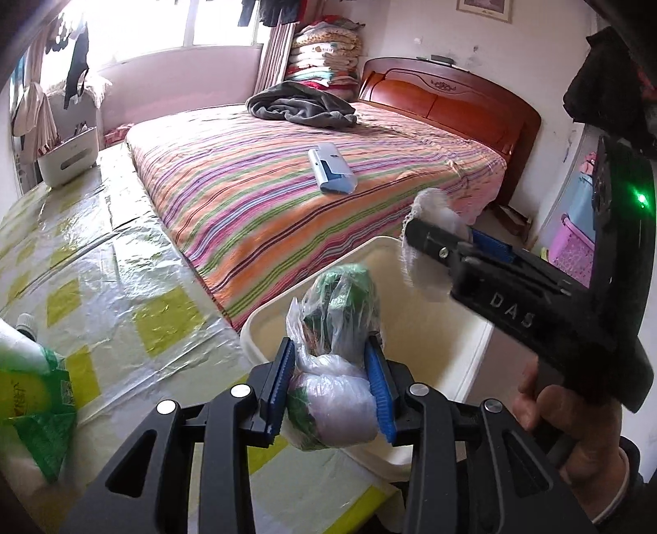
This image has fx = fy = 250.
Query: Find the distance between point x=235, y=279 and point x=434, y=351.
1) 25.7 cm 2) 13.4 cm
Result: 1
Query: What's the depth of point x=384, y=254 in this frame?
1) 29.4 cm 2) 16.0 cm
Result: 1
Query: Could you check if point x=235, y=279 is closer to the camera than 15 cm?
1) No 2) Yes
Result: 1
